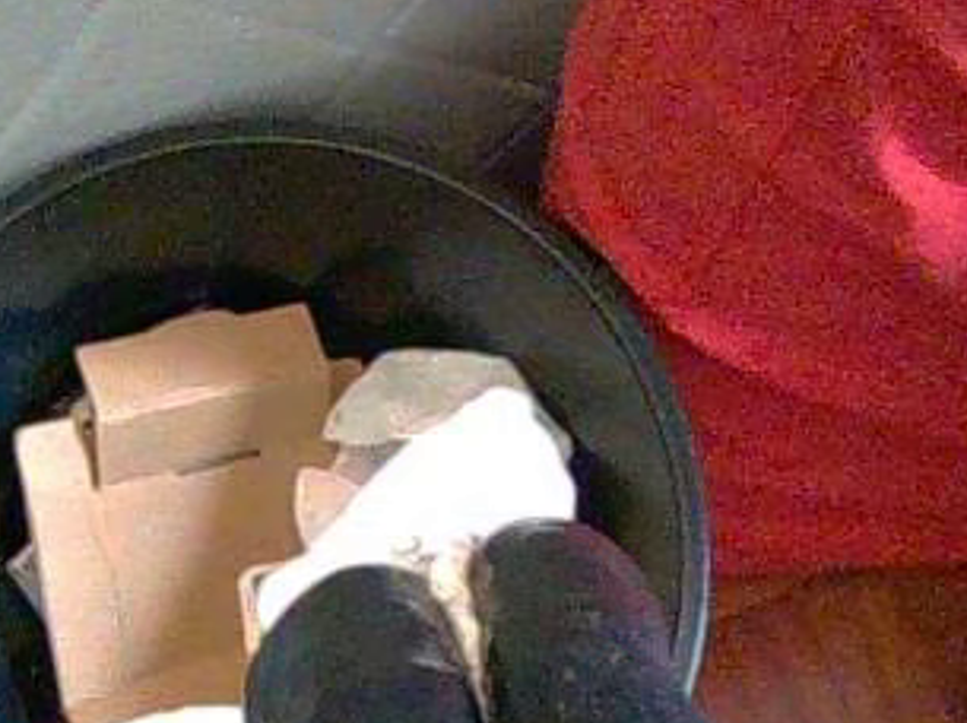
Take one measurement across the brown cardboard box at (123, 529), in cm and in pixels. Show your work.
Actual size ≈ 10.4 cm
Endpoints: (35, 545), (288, 500)
Size in the image = √((288 - 35)² + (545 - 500)²) = 257 px
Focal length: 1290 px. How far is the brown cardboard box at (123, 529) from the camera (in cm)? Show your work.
Distance = focal length × actual size / size in the image = 1290 × 10.4 / 257 = 52.2 cm
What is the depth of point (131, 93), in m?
0.42
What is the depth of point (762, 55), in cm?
30.7
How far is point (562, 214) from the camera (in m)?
0.44
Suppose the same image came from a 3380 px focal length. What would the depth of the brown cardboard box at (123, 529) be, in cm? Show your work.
Distance = focal length × actual size / size in the image = 3380 × 10.4 / 257 = 136.8 cm
